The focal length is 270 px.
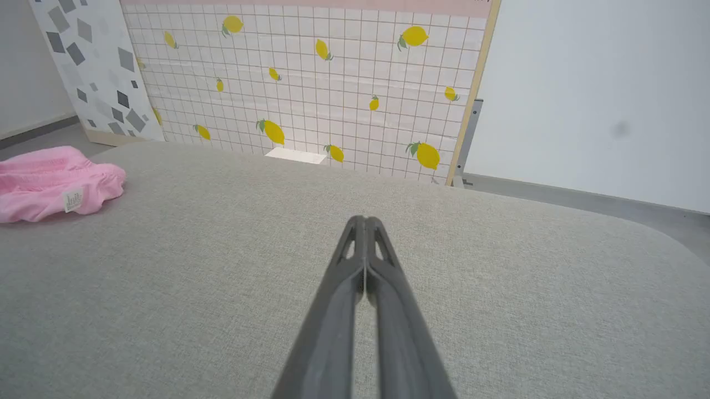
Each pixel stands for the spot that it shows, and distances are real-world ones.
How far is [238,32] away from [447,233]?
961 millimetres

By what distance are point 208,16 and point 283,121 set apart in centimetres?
41.1

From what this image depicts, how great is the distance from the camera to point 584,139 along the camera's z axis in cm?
93.3

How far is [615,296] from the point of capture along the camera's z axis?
277 mm

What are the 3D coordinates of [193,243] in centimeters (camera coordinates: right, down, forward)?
(-18.4, 5.1, 31.2)

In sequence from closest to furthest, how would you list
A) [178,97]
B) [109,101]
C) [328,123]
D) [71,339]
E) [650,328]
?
1. [71,339]
2. [650,328]
3. [328,123]
4. [178,97]
5. [109,101]

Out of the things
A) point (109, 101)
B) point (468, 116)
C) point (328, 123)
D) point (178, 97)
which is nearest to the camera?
point (468, 116)

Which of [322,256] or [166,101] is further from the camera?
[166,101]

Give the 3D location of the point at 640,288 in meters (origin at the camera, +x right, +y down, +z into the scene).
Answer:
(0.316, 0.099, 0.289)

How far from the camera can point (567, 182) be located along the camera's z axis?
1.025 m

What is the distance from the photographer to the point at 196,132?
1.183 meters

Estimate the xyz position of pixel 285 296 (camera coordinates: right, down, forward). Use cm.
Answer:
(-6.5, 9.3, 25.9)

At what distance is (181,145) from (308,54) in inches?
20.52

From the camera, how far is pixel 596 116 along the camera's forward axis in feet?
2.907

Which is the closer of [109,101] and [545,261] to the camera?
[545,261]

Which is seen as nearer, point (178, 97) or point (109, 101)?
point (178, 97)

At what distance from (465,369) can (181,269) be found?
0.281 metres

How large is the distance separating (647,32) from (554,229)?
0.859 m

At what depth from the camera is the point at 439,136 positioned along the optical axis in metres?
0.900

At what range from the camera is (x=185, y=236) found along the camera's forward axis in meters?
0.320

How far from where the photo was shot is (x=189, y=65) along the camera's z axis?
1017mm

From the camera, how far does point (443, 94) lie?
32.82 inches

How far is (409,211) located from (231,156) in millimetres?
361
